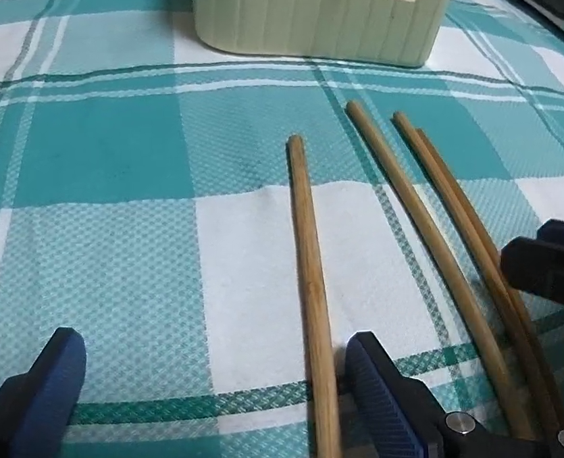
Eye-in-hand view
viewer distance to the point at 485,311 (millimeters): 141
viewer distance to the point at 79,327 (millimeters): 112
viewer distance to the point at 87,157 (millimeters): 154
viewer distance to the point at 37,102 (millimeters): 172
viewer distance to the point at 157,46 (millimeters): 216
